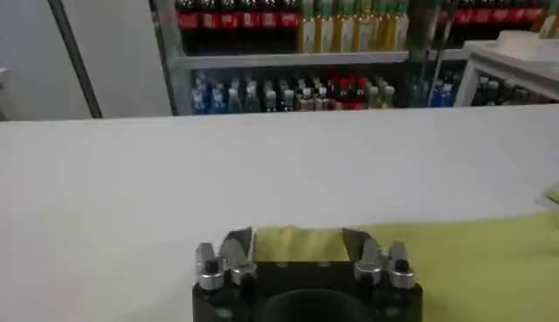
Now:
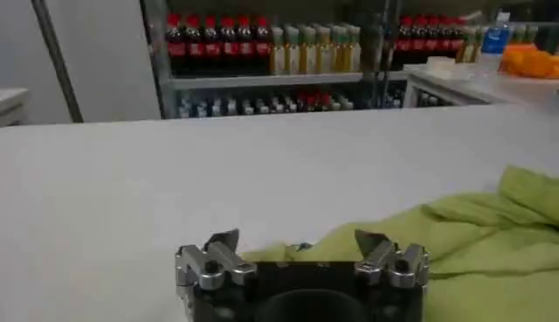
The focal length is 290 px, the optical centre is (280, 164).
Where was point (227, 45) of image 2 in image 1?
[246, 15]
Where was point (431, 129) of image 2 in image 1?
[540, 143]
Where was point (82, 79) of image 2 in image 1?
[93, 55]
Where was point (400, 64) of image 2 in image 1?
[459, 40]
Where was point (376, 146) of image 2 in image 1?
[461, 176]
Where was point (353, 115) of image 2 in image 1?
[413, 117]
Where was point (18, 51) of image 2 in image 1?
[25, 23]
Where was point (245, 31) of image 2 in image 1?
out of view
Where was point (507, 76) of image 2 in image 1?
out of view
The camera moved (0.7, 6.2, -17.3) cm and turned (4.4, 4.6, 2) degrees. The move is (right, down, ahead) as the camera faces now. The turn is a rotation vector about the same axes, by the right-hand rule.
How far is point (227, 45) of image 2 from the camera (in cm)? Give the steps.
Same point in image 1: (246, 15)
Lens distortion: small
With the camera's turn undone = (246, 15) rotated by (-4.4, -4.6, -2) degrees = (219, 42)
Shift in x = 219 - 227 = -8 px, too small to triangulate
Depth by eye ~ 121.4 cm
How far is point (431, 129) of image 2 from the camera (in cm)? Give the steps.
Same point in image 1: (540, 143)
Lens distortion: small
With the camera's turn undone = (540, 143) rotated by (-4.4, -4.6, -2) degrees = (499, 158)
Shift in x = 499 - 431 = 68 px
Pixels from centre = 499 - 280 = 219 px
Depth = (focal length * move right - pixels from centre * move ahead) / shift = (290 * 0.7 - 219 * (-17.3)) / 68 = (203 - (-3788.7)) / 68 = 3991.7 / 68 = 58.7 cm
